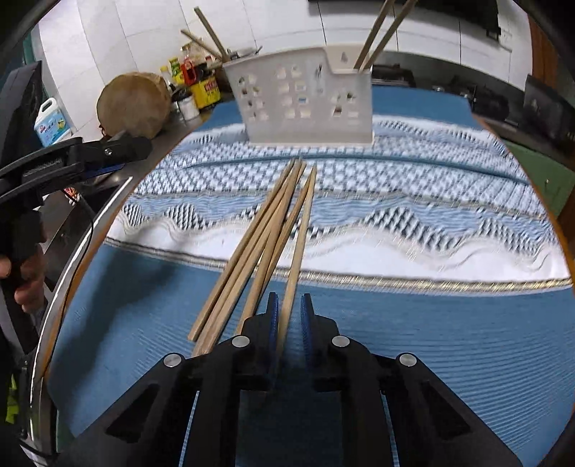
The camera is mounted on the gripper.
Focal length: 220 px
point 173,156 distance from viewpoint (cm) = 38.7
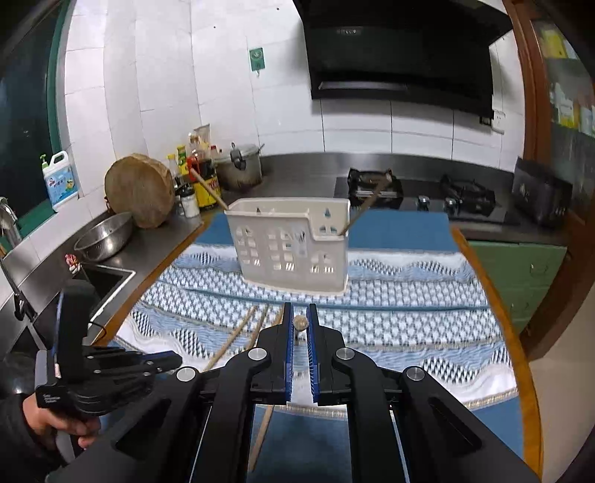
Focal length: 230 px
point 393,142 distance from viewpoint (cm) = 92.9
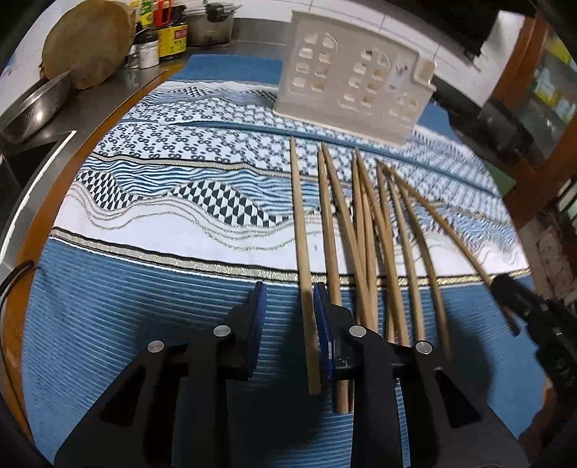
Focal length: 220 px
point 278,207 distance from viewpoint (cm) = 17.9
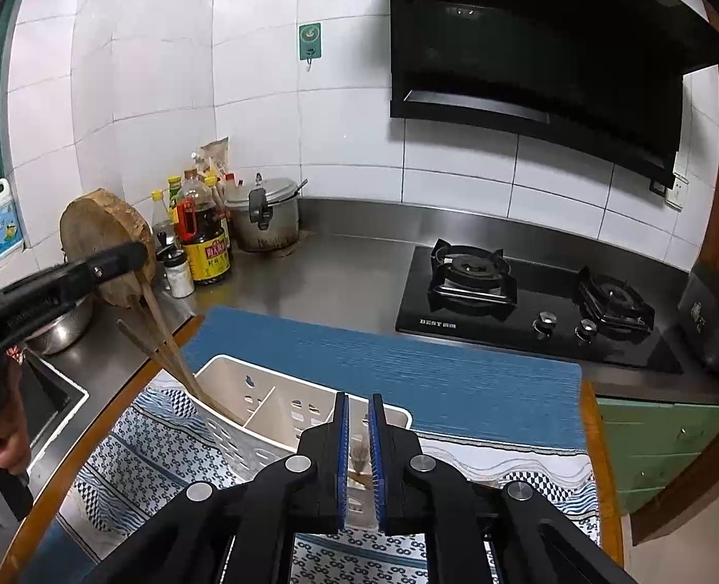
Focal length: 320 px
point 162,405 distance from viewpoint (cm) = 39.3
